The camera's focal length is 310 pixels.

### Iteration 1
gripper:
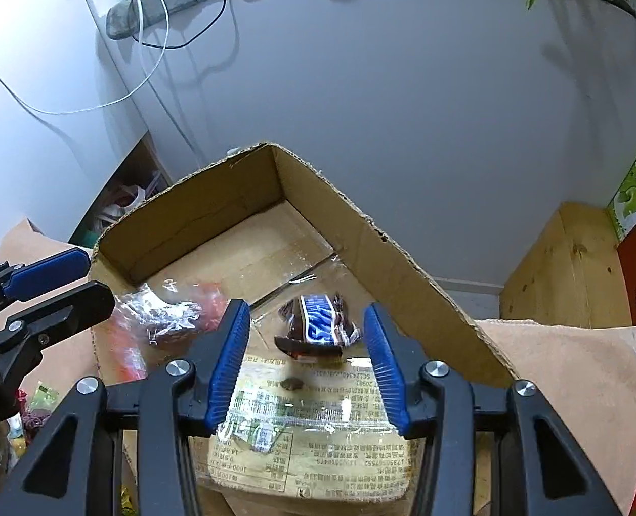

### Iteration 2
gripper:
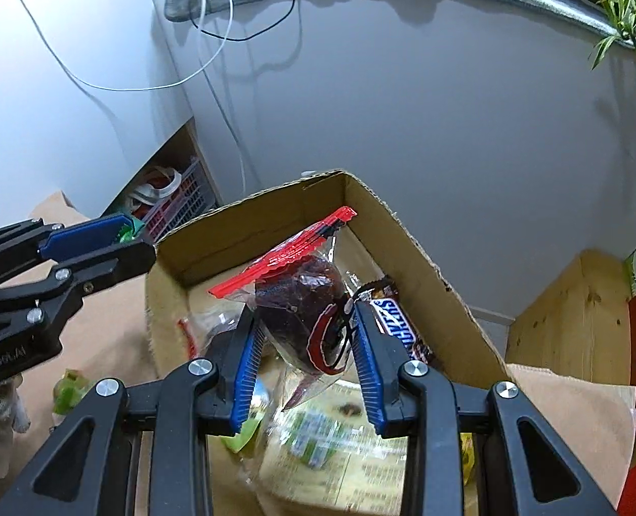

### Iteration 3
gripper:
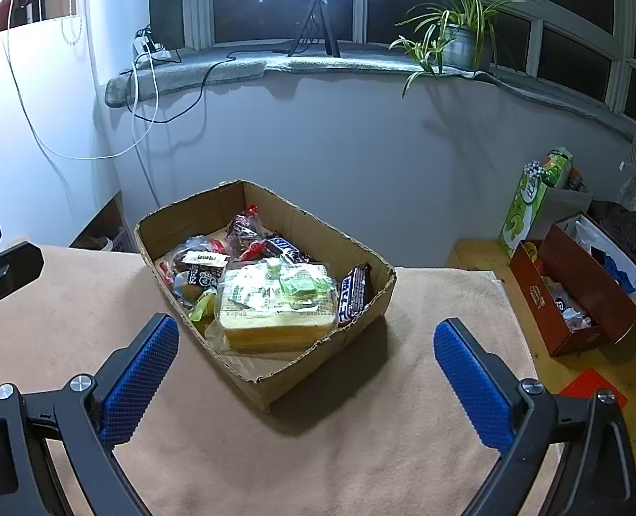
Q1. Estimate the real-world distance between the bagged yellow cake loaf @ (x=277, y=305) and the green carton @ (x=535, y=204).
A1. roughly 0.694 metres

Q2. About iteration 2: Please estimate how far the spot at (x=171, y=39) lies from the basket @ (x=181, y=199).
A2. roughly 0.412 metres

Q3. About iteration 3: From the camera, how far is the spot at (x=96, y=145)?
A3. roughly 0.615 metres

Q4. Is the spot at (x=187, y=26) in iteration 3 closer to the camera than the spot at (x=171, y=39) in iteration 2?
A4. nope

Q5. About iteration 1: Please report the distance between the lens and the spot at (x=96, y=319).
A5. roughly 0.112 metres

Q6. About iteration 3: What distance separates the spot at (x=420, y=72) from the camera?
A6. roughly 0.487 metres

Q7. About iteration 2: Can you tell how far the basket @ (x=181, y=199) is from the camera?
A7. roughly 0.754 metres

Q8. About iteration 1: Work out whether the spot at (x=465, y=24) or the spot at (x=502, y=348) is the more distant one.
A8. the spot at (x=465, y=24)

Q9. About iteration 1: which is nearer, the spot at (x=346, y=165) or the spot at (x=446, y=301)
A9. the spot at (x=446, y=301)

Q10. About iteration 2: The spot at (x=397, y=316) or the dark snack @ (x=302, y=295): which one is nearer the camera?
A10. the dark snack @ (x=302, y=295)

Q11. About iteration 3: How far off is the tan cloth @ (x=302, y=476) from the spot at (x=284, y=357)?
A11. roughly 0.110 metres

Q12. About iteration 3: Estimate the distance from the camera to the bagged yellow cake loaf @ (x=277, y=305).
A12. roughly 0.268 metres

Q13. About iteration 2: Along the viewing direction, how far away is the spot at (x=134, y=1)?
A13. roughly 0.355 metres

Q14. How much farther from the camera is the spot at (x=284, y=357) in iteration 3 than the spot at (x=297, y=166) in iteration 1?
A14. 0.061 metres

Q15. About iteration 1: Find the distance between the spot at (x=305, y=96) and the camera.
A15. roughly 0.485 metres

